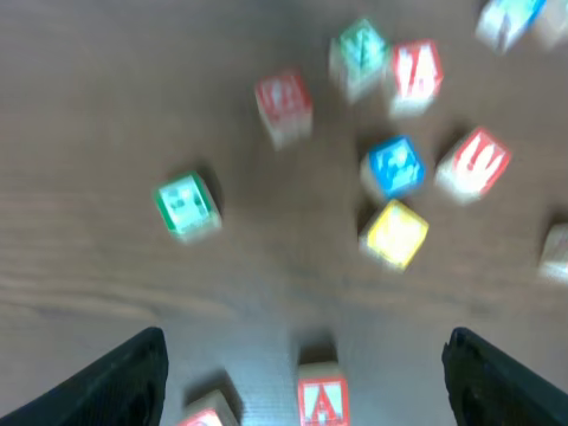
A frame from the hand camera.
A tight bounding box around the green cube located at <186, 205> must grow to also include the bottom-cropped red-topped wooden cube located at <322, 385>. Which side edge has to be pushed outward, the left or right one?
Right.
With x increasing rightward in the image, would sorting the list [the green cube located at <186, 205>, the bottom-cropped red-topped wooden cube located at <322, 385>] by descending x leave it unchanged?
No.
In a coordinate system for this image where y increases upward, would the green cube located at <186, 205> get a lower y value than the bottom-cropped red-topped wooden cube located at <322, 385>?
No.
